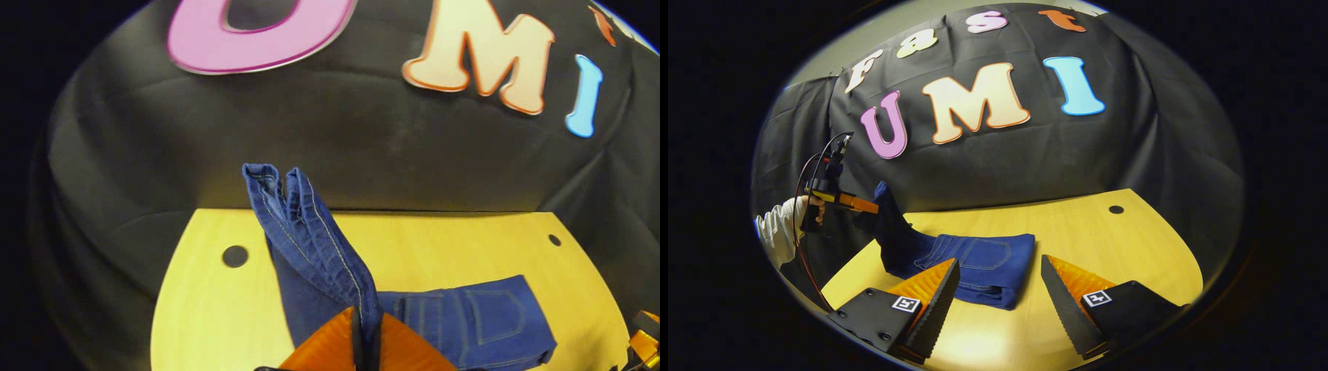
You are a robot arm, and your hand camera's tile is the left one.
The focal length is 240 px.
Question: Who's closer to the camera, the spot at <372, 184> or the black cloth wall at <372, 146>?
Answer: The black cloth wall at <372, 146>

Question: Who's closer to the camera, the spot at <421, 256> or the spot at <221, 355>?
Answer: The spot at <221, 355>

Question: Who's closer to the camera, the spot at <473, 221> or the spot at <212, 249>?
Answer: The spot at <212, 249>

